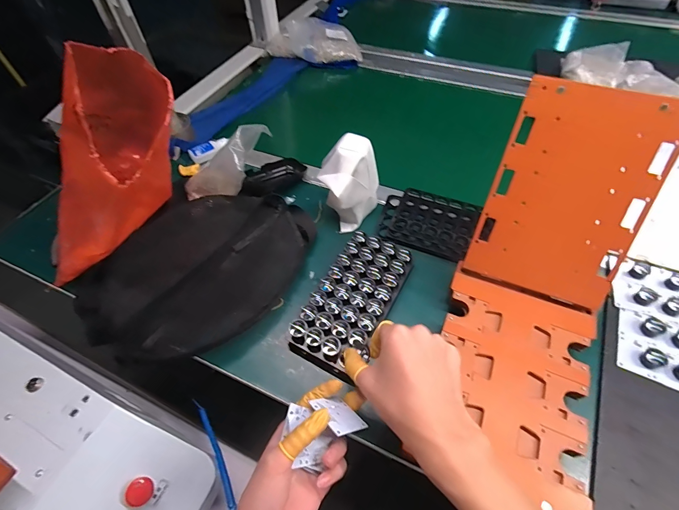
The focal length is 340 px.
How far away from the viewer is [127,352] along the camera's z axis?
422mm

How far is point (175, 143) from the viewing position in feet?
2.12

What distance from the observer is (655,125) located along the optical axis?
348mm

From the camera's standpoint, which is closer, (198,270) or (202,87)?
(198,270)

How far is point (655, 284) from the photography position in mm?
459

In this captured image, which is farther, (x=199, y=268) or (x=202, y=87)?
(x=202, y=87)

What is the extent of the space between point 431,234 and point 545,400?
257 mm

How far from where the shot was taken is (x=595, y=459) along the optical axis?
1.148ft

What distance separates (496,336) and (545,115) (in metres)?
0.26

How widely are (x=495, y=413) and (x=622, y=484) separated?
13.5 cm

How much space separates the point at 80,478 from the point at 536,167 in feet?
2.06

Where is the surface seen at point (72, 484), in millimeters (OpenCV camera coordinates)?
(-297, 255, 375)

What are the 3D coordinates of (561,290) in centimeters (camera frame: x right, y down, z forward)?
(26.9, 4.3, 40.9)

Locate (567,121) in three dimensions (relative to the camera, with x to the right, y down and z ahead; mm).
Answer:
(252, -147, 372)

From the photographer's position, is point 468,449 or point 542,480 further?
point 542,480

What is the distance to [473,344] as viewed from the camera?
1.296 feet

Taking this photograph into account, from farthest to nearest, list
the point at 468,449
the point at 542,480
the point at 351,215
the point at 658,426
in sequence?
the point at 351,215 > the point at 658,426 > the point at 542,480 > the point at 468,449

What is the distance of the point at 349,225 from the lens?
54.2 cm

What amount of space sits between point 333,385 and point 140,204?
14.61 inches

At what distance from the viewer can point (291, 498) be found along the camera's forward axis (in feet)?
1.00

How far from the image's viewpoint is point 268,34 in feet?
3.15

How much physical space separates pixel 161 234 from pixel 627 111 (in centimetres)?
58.2

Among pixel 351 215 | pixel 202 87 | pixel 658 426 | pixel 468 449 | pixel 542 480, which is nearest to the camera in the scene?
pixel 468 449
